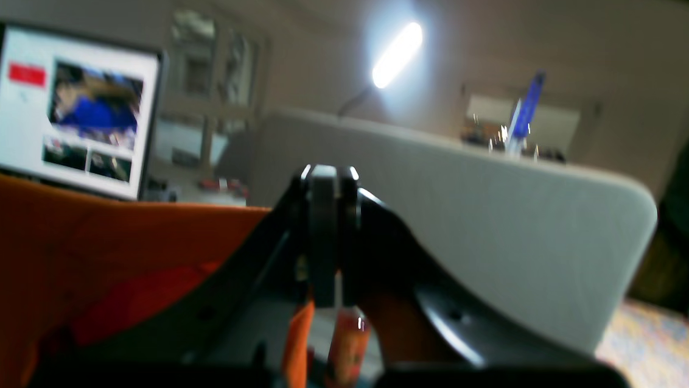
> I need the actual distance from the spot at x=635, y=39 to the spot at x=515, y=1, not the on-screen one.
roughly 2.7 feet
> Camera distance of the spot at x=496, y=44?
Somewhere near 8.1 feet.
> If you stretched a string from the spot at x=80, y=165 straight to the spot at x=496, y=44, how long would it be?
It comes to 8.6 feet.
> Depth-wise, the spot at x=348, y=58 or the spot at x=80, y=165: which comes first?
The nearer one is the spot at x=80, y=165.
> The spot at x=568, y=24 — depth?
It's roughly 7.7 feet from the lens.
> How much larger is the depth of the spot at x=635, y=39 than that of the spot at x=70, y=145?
About 5.0 feet.
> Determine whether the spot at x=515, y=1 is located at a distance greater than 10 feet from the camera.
no
